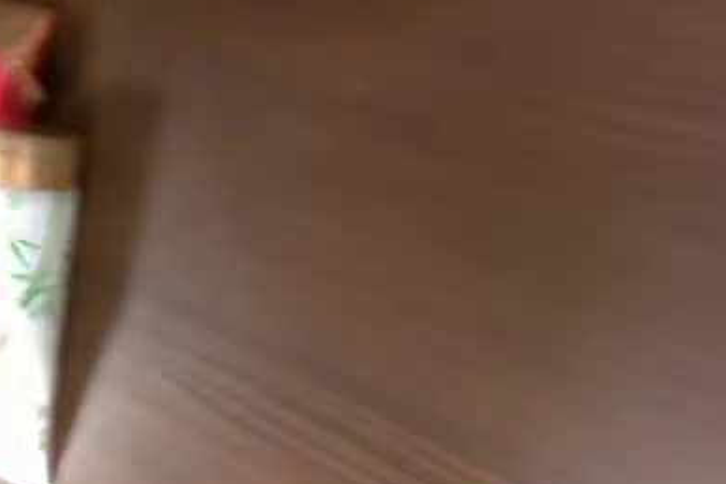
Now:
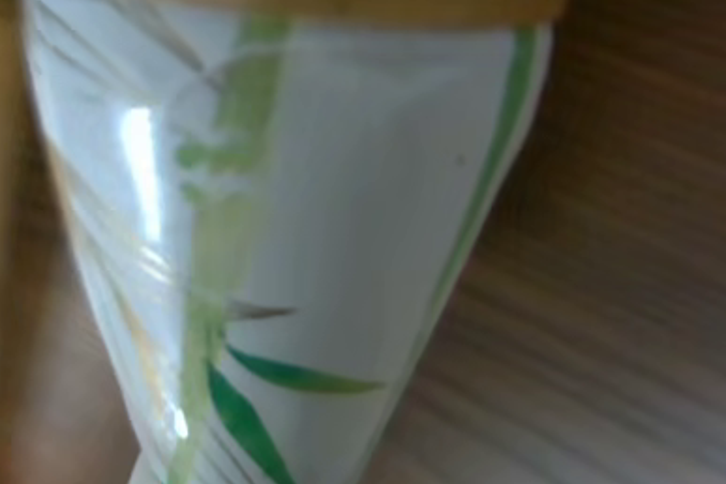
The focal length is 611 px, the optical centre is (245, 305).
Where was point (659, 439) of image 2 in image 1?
[167, 343]
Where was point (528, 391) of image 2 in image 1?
[137, 335]
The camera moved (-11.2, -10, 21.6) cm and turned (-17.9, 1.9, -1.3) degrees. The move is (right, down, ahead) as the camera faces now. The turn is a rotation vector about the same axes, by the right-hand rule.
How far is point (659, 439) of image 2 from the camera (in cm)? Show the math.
Match in image 1: (167, 343)
Lens distortion: small
With the camera's turn undone = (167, 343) rotated by (17.9, -1.9, 1.3) degrees = (145, 146)
Parallax in x = 145 - 659 = -514 px
Pixels from centre = 145 - 245 = -100 px
Depth = (focal length × move right - pixels from centre × move ahead) / parallax = (611 × (-11.2) - (-100) × 21.6) / (-514) = (-6843.2 - (-2160)) / (-514) = -4683.2 / (-514) = 9.1 cm
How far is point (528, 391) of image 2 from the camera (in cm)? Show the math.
Match in image 1: (137, 335)
Lens distortion: small
With the camera's turn undone = (137, 335) rotated by (17.9, -1.9, 1.3) degrees = (113, 137)
Parallax in x = 113 - 528 = -415 px
Pixels from centre = 113 - 245 = -132 px
Depth = (focal length × move right - pixels from centre × move ahead) / parallax = (611 × (-11.2) - (-132) × 21.6) / (-415) = (-6843.2 - (-2851.2)) / (-415) = -3992 / (-415) = 9.6 cm
